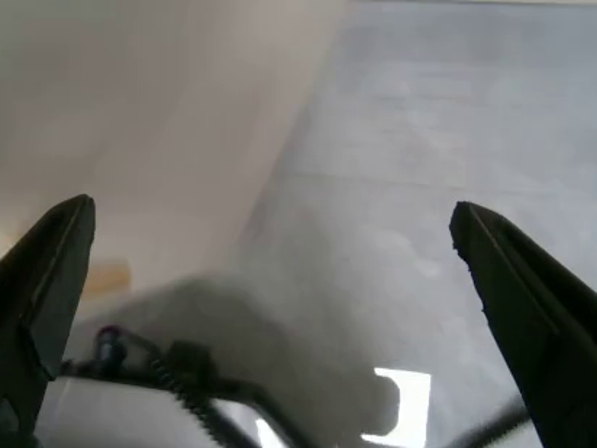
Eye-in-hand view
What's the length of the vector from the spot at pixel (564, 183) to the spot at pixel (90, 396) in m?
approx. 0.671 metres
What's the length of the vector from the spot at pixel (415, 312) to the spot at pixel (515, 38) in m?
approx. 0.416 metres
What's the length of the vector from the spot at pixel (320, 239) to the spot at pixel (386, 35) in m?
approx. 0.319 metres
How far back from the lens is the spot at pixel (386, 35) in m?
approx. 0.721 metres
